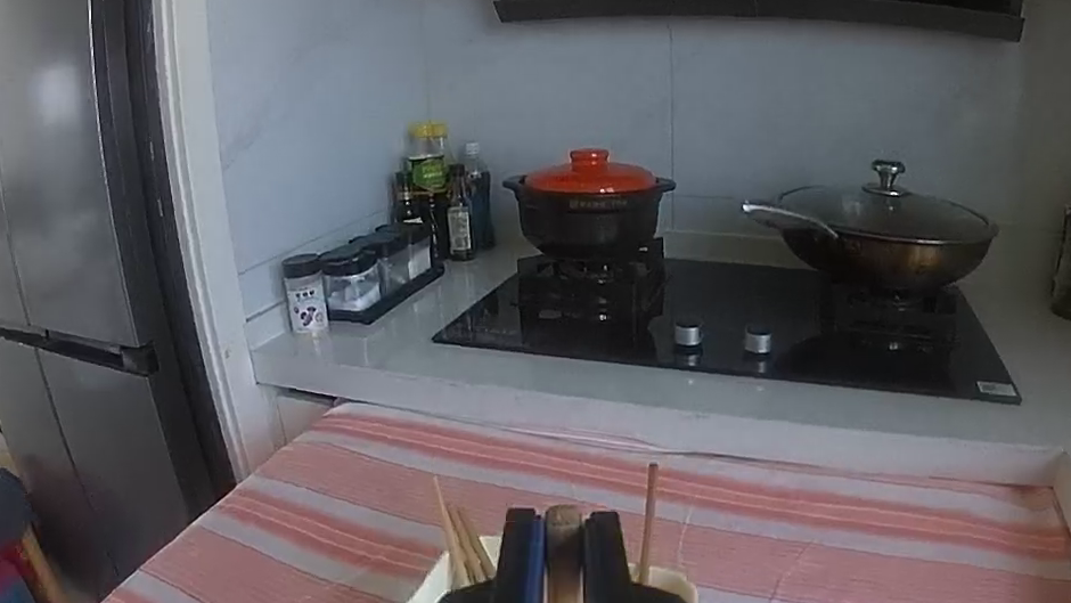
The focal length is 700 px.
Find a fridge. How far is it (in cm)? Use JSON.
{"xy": [29, 76], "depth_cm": 83.4}
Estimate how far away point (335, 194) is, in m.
1.070
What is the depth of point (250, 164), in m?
0.875
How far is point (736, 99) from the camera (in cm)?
112.6
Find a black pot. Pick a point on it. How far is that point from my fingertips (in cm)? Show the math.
Where the fingertips would meet: at (563, 535), depth ≈ 12.9 cm
Black pot: at (566, 226), depth ≈ 95.5 cm
Ahead = object depth - fingertip depth = 95.5 - 12.9 = 82.6 cm
Right of the fingertips ≈ 1.2 cm
Down from the fingertips ≈ -19.6 cm
Straight-line distance = √(ahead² + right² + down²) = √(82.6² + 1.2² + (-19.6)²) = 84.9 cm
